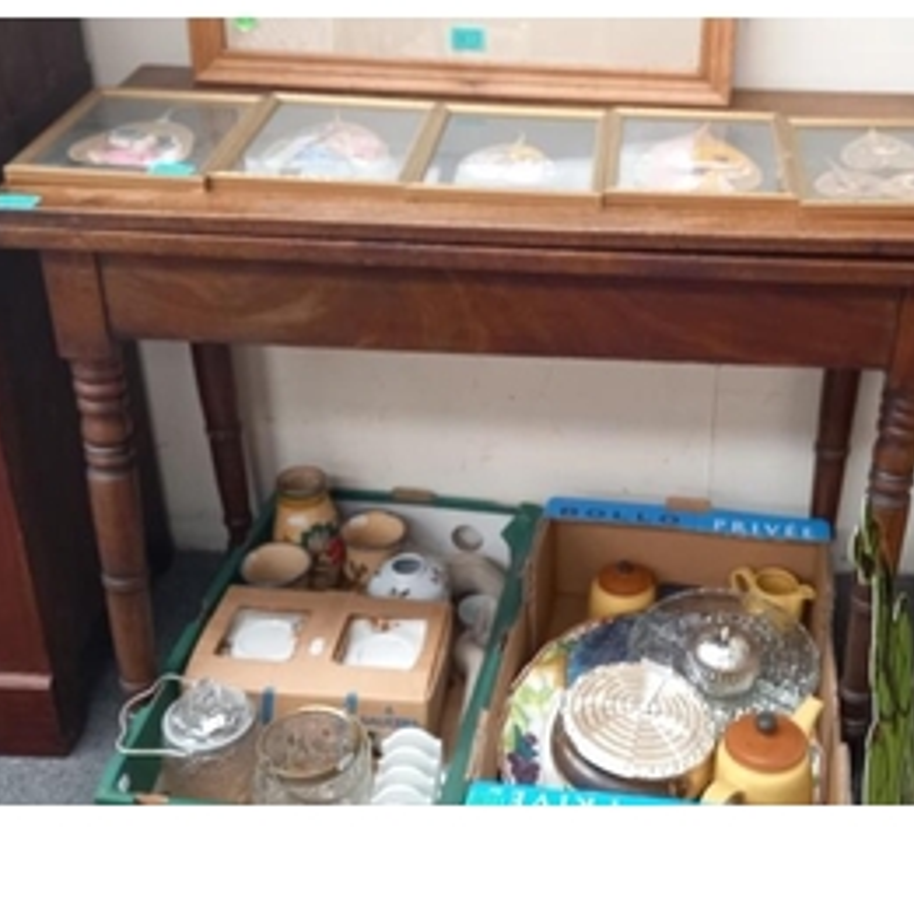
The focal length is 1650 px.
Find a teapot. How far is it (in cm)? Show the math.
Position in the image: (768, 758)
Endpoints: (702, 800), (821, 716)
Size in the image = √((821 - 702)² + (800 - 716)²) = 146 px
Physical size ≈ 12.6 cm
Distance from the camera = focal length × physical size / size in the image = 1650 × 12.6 / 146 = 142.4 cm
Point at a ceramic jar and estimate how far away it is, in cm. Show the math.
Position in the image: (309, 523)
Endpoints: (292, 471), (334, 586)
Size in the image = √((334 - 292)² + (586 - 471)²) = 122 px
Physical size ≈ 13.5 cm
Distance from the camera = focal length × physical size / size in the image = 1650 × 13.5 / 122 = 182.6 cm
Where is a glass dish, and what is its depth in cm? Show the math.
Position in the image: (730, 653)
Endpoints: (635, 618), (817, 684)
Size in the image = √((817 - 635)² + (684 - 618)²) = 194 px
Physical size ≈ 19.3 cm
Distance from the camera = focal length × physical size / size in the image = 1650 × 19.3 / 194 = 164.1 cm
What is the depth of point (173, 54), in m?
1.639
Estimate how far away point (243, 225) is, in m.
1.361
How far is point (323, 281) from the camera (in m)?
1.402
